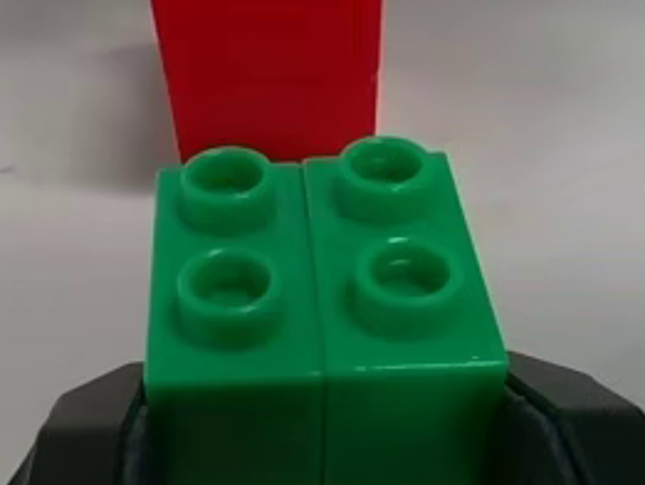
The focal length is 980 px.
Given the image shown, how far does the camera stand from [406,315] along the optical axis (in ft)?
0.278

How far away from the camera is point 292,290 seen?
9.2 centimetres

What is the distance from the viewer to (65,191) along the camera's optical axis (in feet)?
0.488

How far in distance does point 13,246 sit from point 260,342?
0.231 feet

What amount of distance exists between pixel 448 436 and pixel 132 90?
0.310ft

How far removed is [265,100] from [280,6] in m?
0.013

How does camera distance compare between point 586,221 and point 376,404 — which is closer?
point 376,404

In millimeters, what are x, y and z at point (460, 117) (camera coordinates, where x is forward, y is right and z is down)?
(156, 21, -19)

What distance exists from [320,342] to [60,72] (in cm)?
9.7

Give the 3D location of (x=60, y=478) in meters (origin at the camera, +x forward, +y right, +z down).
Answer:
(0.069, -0.019, 0.017)

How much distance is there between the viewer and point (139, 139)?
154 mm

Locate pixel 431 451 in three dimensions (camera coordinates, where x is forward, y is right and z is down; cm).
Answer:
(8.9, 1.0, 1.9)

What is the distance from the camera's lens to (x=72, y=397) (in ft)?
0.276

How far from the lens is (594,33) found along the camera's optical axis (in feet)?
0.549

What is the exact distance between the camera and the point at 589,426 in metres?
0.075

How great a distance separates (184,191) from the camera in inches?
3.98

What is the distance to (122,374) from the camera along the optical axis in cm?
8.9

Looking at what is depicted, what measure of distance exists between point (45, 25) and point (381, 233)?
0.319 ft

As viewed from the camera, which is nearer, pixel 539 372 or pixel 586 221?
pixel 539 372
